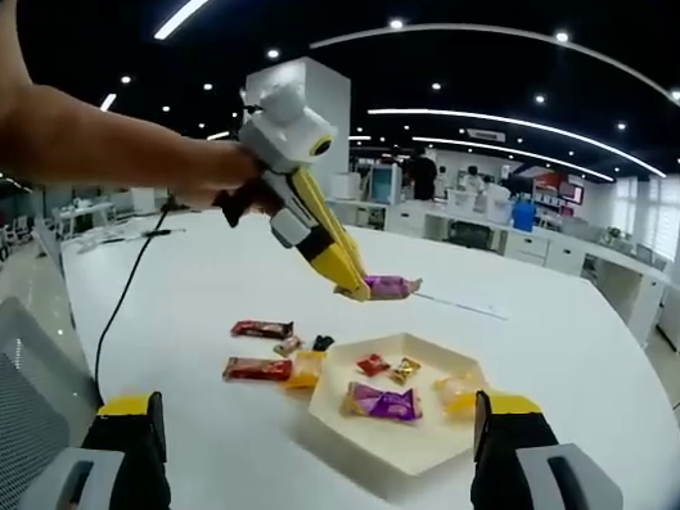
Depth to the tray at pixel 396,443, please.
Options: 4.7 inches | 8.4 inches | 15.0 inches
Answer: 8.4 inches
Depth to the bar at pixel 390,287, please.
Options: 21.8 inches | 10.2 inches
Answer: 10.2 inches
Depth to pixel 426,141, please.
Options: 221.2 inches | 996.5 inches | 104.2 inches | 469.5 inches
Answer: 221.2 inches
Depth to pixel 486,157, please.
Options: 211.3 inches | 321.3 inches
Answer: 211.3 inches
